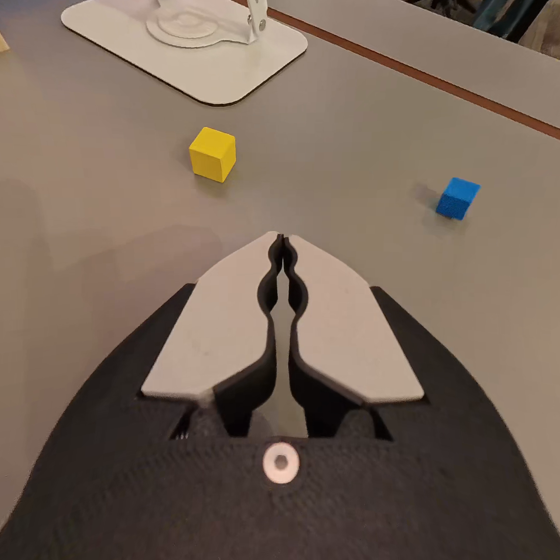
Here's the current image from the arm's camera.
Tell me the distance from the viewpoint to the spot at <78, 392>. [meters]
0.067 m
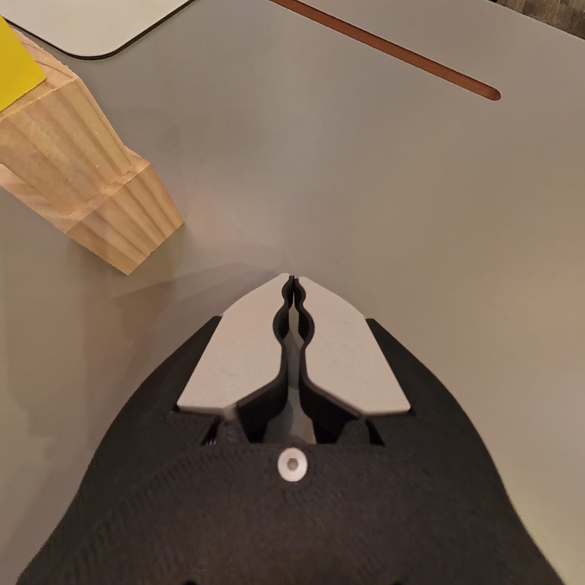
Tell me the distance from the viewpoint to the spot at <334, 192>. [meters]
0.190 m
